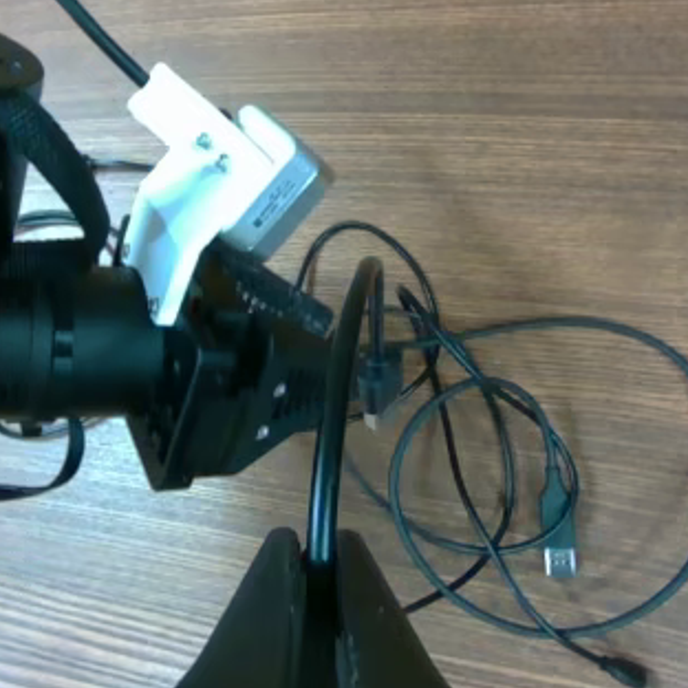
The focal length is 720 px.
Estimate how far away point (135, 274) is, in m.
0.250
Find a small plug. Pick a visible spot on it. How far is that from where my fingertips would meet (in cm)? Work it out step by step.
Where the fingertips would meet: at (315, 565), depth ≈ 9.5 cm
Small plug: at (561, 545), depth ≈ 32.4 cm
Ahead = object depth − fingertip depth = 32.4 − 9.5 = 22.9 cm
Right of the fingertips ≈ 11.1 cm
Down from the fingertips ≈ 7.6 cm
Straight-line distance = √(ahead² + right² + down²) = √(22.9² + 11.1² + 7.6²) = 26.6 cm
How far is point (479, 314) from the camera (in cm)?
35.9
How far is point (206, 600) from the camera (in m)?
0.361
